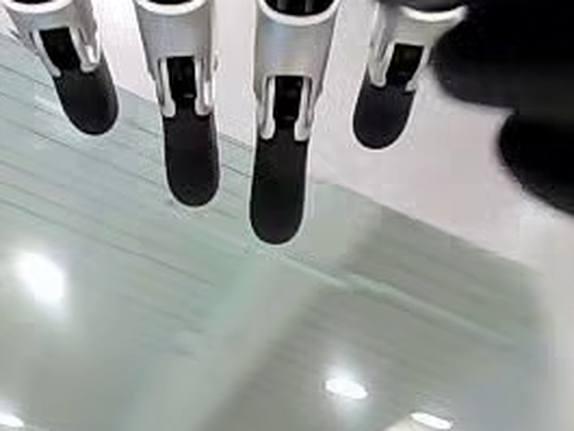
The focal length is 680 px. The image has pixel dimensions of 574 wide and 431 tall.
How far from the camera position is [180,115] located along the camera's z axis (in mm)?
161

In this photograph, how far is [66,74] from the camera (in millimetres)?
145

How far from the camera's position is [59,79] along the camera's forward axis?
0.482 ft

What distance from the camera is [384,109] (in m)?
0.158

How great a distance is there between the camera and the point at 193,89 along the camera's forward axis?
0.511ft

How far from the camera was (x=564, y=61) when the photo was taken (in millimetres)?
70

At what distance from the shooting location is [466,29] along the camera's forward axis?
0.245 ft

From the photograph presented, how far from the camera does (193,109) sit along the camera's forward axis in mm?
160

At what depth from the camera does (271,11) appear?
0.434 feet
